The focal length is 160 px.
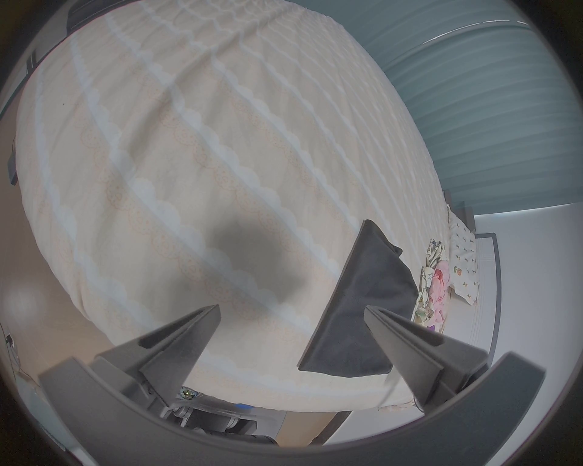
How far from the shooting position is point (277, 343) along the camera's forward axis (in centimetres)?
14.2

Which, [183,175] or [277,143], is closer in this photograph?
[183,175]

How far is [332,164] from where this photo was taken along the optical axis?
20.7cm

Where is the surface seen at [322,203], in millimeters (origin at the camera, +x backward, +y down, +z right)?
(-189, -36, 38)

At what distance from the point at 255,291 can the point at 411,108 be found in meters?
1.633

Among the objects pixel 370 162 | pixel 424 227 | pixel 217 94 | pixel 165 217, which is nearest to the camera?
pixel 165 217

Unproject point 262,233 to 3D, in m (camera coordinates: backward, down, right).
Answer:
(-0.146, 0.000, -0.026)

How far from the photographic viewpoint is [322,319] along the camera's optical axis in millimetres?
176

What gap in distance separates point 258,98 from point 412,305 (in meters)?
0.482

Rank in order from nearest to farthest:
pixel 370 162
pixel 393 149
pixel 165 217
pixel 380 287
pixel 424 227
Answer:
pixel 165 217 → pixel 380 287 → pixel 370 162 → pixel 393 149 → pixel 424 227

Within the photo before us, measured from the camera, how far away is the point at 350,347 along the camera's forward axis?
0.185 meters

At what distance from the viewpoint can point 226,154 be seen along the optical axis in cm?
13.1

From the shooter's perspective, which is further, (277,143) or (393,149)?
(393,149)

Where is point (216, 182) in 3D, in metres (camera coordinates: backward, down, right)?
(-0.125, -0.044, -0.065)

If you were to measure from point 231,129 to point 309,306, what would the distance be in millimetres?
205

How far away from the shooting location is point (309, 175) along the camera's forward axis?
0.182 metres

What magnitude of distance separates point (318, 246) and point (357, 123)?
0.892 feet

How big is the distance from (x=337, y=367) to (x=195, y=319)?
8.24 inches

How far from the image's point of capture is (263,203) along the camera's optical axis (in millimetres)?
149

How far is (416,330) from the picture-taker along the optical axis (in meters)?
0.051

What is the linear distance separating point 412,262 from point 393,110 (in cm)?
57.8

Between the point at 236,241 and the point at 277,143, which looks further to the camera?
the point at 277,143

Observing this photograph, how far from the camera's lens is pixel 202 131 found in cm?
11.8
